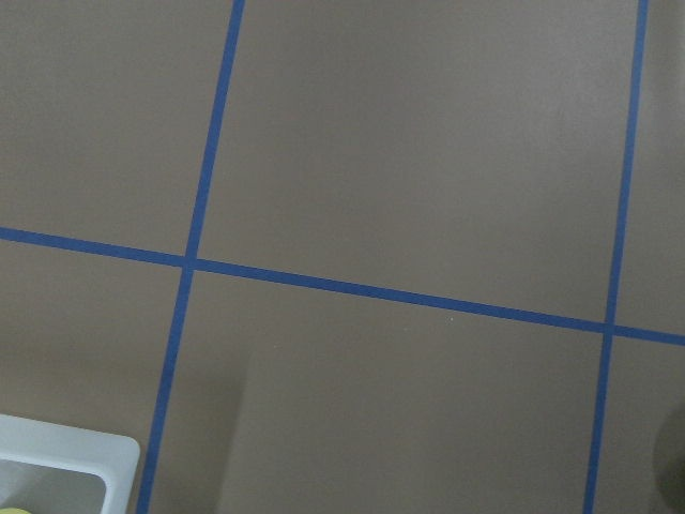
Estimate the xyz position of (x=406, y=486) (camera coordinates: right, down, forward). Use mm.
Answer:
(56, 203, 446)

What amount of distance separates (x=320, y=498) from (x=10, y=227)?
353mm

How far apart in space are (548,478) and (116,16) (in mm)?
575

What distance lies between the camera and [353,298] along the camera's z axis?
0.451m

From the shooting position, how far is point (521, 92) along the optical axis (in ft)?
1.589

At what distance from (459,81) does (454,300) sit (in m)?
0.209

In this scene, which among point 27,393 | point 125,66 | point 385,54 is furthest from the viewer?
point 385,54

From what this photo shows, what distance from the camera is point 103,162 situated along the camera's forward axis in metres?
0.432

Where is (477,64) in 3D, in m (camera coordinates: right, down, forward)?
(0.130, -0.188, 0.481)

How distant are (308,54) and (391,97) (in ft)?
0.283

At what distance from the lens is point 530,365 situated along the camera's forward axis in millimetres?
467

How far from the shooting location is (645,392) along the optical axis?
48.0cm

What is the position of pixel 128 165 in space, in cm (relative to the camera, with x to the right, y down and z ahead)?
(-18.7, -8.3, 43.5)

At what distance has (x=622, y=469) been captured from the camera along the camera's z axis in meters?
0.472

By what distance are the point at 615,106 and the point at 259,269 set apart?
15.21 inches

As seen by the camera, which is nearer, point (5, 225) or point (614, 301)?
point (5, 225)

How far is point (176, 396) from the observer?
427 mm

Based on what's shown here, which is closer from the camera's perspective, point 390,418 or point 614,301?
point 390,418

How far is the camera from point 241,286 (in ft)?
1.443

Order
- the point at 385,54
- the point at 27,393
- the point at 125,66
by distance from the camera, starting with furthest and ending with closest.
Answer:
the point at 385,54 > the point at 125,66 > the point at 27,393

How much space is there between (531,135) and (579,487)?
33.7 centimetres

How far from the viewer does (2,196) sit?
0.420 metres

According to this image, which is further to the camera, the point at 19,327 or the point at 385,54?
the point at 385,54
